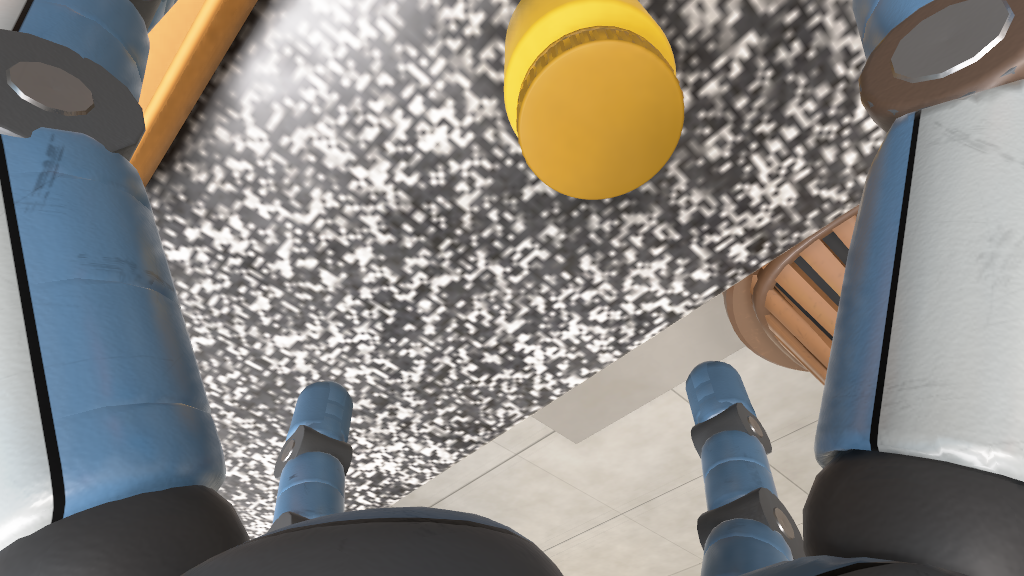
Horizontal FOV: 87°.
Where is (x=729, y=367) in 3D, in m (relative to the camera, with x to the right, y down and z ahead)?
(0.085, 0.031, 0.213)

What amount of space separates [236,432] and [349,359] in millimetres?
127

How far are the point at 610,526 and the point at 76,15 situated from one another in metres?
2.48

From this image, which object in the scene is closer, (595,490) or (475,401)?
(475,401)

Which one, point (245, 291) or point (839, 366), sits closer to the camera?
point (839, 366)

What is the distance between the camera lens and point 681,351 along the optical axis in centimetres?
161.6

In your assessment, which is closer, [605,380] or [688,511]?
[605,380]

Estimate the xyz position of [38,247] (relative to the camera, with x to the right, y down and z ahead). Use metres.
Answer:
(-0.050, -0.004, 0.058)

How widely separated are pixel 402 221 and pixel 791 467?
7.075ft

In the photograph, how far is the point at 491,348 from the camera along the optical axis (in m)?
0.35

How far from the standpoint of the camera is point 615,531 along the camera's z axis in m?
2.31

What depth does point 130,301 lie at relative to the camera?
0.06m

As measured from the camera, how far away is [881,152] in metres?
0.07

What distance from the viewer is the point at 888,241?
62 millimetres

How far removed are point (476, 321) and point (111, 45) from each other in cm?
26.4

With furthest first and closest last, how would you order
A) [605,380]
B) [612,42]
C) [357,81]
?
[605,380], [357,81], [612,42]

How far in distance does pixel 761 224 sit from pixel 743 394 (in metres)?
0.13

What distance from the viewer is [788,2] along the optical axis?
22.6cm

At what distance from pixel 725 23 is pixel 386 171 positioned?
0.553ft

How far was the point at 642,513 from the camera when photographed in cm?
222.1

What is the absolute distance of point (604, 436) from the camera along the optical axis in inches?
74.63

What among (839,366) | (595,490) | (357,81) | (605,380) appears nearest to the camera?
(839,366)

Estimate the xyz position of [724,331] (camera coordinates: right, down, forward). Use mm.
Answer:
(610, 125, 1565)
